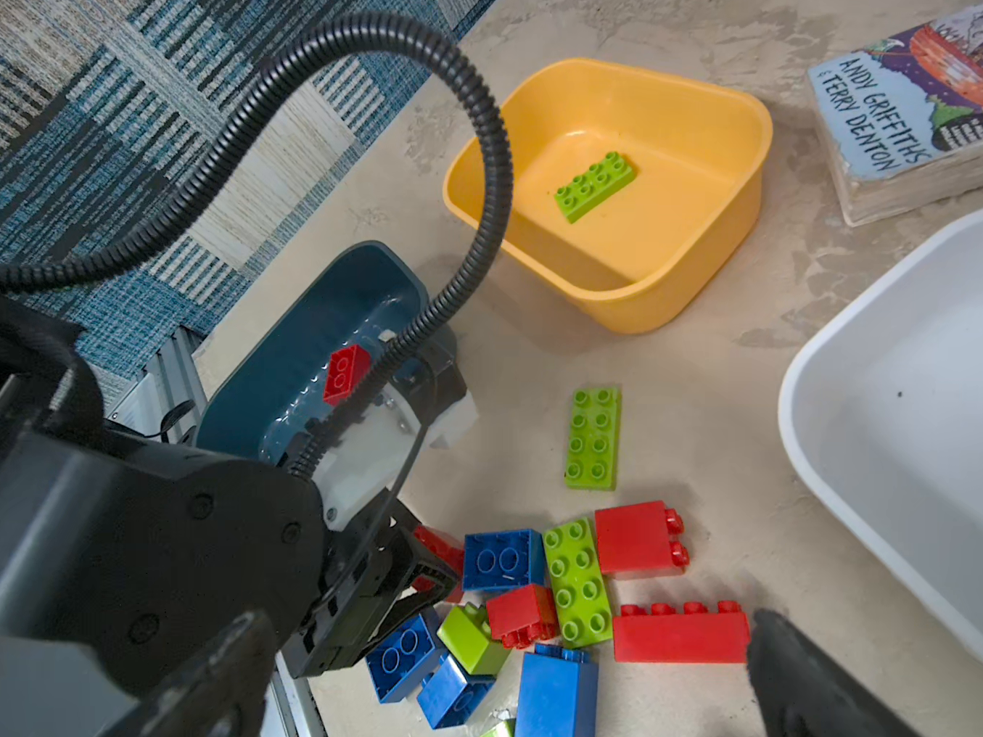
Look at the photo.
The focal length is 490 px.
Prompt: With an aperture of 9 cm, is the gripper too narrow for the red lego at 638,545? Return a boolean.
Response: false

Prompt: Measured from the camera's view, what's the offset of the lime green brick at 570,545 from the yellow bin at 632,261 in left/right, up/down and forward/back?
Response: left 6.0 cm; down 18.0 cm; back 8.6 cm

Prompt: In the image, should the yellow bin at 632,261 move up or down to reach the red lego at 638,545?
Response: down

